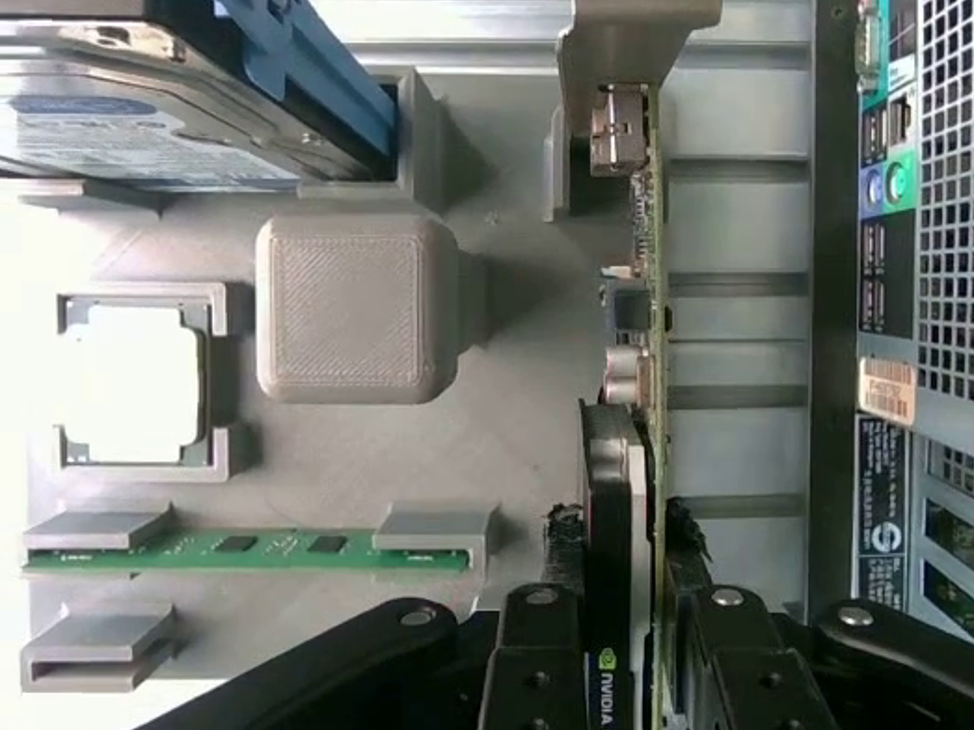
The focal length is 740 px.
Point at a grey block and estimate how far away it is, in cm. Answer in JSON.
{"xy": [358, 302], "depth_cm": 11.0}
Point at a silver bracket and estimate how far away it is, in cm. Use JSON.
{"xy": [652, 4], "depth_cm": 11.7}
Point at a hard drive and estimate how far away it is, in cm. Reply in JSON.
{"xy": [164, 62], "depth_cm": 10.9}
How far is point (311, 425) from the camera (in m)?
0.251
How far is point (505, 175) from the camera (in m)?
0.250
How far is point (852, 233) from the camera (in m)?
0.240
